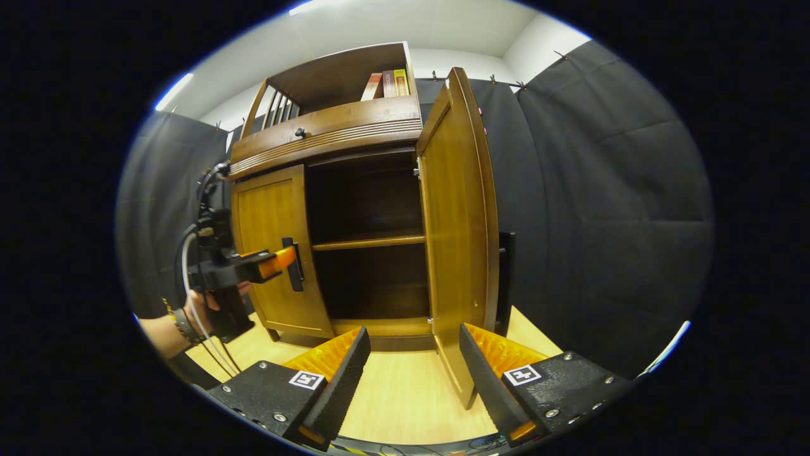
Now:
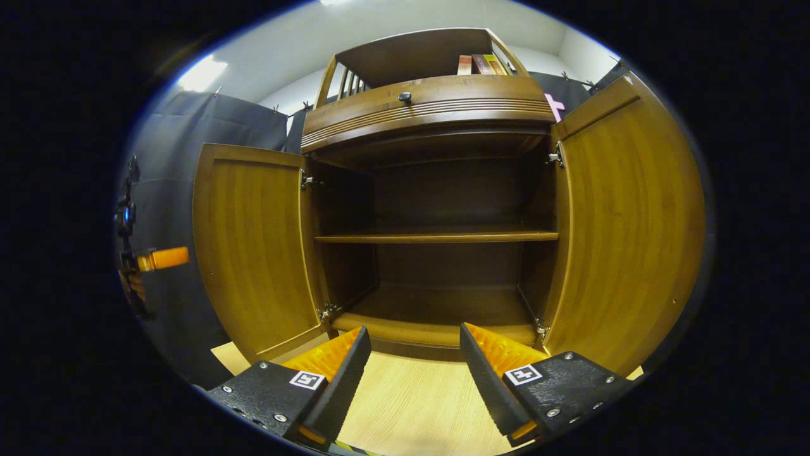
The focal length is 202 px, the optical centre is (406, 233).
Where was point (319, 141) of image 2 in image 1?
[241, 171]
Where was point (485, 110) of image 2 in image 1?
[358, 139]
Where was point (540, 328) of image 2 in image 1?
[429, 319]
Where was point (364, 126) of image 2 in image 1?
[273, 158]
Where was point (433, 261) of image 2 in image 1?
[348, 266]
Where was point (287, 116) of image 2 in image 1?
[227, 132]
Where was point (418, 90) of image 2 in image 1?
[312, 123]
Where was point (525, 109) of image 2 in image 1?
[394, 132]
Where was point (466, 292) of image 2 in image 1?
[380, 291]
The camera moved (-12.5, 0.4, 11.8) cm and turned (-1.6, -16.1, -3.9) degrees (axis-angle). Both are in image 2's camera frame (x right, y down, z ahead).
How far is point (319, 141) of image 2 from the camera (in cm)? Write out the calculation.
Match in image 1: (241, 171)
Lens distortion: too large to triangulate
Depth ≈ 40.8 cm
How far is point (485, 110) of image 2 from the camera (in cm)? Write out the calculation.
Match in image 1: (358, 139)
Lens distortion: too large to triangulate
Depth ≈ 29.3 cm
